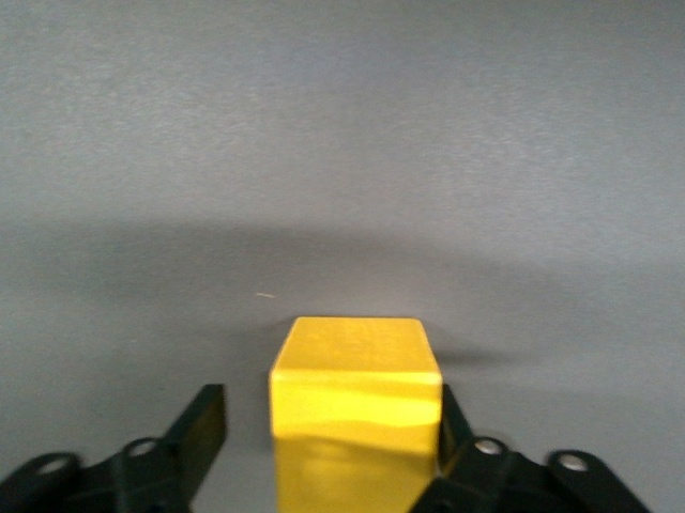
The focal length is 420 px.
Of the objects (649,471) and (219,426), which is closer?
(219,426)

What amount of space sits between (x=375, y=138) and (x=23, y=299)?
155 millimetres

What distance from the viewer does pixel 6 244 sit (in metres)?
0.162

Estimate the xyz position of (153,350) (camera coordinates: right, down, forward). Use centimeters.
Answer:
(-7.9, 3.8, 16.9)

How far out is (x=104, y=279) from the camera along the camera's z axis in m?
0.164

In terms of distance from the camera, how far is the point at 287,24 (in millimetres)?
147

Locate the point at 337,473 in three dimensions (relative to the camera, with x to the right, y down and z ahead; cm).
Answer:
(-0.2, 6.3, 12.0)

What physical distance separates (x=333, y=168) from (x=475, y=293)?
0.241 ft

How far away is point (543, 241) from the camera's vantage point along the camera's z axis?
15.9 cm

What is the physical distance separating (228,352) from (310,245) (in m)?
0.056

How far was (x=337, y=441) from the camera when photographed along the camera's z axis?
0.389ft

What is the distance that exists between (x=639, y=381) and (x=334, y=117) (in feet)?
0.532

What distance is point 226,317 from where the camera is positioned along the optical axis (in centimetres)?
16.6

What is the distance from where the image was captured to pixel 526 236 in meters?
0.158

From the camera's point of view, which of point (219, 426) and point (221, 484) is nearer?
point (219, 426)

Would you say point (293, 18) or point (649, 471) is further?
point (649, 471)

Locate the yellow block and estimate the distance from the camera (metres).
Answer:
(355, 390), 0.116 metres

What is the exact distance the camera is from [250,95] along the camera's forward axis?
0.495 feet
